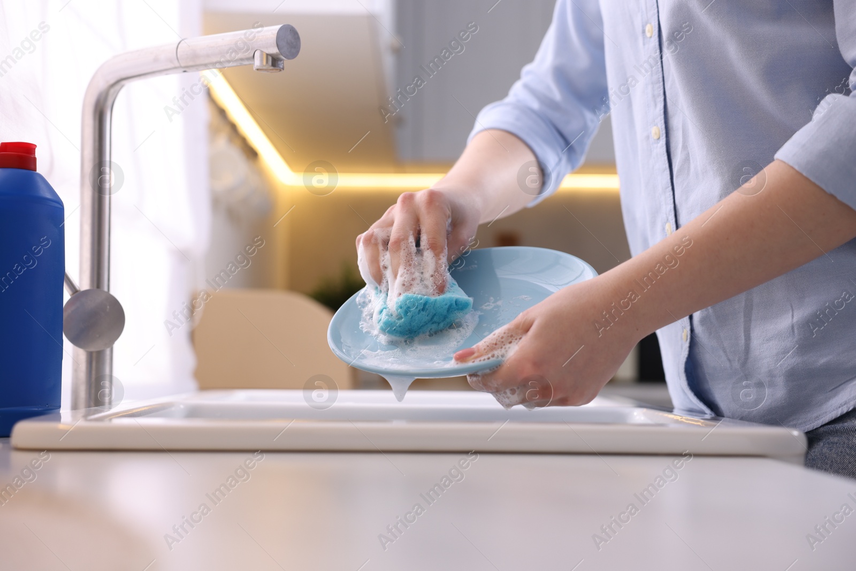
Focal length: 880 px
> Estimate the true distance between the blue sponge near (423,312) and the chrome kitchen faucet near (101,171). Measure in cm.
28.9
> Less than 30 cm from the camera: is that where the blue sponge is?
no
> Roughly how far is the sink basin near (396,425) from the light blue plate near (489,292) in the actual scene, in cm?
17.0
